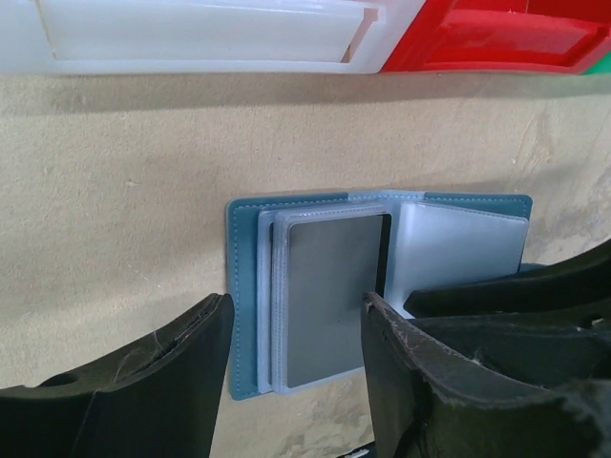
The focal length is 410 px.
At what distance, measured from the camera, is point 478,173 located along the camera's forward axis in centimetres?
23.3

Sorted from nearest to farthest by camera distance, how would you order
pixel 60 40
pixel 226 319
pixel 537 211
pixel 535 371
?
1. pixel 60 40
2. pixel 226 319
3. pixel 535 371
4. pixel 537 211

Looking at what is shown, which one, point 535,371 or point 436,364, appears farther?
point 535,371

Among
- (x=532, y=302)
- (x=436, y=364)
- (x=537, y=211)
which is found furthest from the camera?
(x=537, y=211)

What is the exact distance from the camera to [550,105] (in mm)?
243

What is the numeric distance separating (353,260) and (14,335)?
0.468 feet

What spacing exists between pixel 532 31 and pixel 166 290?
0.184 meters

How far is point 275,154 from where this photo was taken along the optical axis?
0.178 m

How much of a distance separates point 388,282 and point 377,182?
5.2cm

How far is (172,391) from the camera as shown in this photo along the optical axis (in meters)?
0.084

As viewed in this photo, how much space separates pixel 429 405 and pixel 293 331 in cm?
13.9

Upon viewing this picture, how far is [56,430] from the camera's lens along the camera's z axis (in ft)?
0.157

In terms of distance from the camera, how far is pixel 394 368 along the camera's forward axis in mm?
88

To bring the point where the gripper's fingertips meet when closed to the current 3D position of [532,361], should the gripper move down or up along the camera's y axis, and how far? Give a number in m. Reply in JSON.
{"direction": "down", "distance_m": 0.025}

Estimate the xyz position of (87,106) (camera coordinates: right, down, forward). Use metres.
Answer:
(-0.076, -0.043, 0.144)

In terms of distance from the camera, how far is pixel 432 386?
65 mm

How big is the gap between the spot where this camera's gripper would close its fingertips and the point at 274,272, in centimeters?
3.9

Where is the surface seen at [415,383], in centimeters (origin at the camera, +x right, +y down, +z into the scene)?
(1.9, 2.7, 7.1)

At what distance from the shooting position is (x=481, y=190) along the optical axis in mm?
238

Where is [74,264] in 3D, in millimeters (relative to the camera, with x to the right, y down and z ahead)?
(-88, 14, 157)

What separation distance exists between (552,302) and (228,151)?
15.9 cm

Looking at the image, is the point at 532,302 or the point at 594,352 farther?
the point at 532,302

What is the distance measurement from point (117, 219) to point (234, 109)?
2.47 inches

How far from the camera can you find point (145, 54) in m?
0.117

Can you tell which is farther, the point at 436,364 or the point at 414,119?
the point at 414,119

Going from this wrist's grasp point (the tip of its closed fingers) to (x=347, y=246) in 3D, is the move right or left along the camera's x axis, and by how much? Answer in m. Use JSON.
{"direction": "right", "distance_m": 0.024}

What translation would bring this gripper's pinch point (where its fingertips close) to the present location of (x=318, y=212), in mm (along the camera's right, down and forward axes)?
(10, -34, 38)
